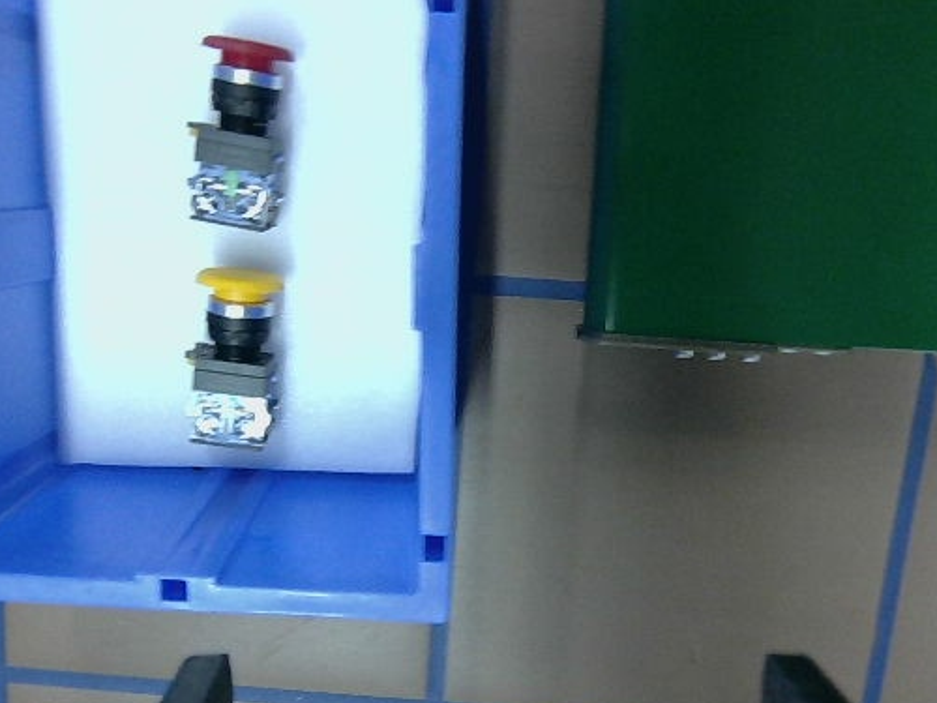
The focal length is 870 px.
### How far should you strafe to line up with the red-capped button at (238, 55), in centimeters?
9.8 cm to the left

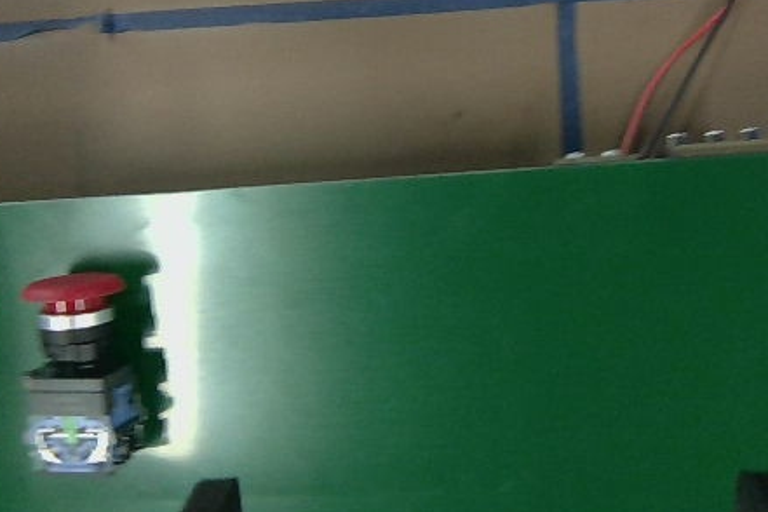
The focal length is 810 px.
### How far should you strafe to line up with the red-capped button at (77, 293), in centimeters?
15.4 cm to the left

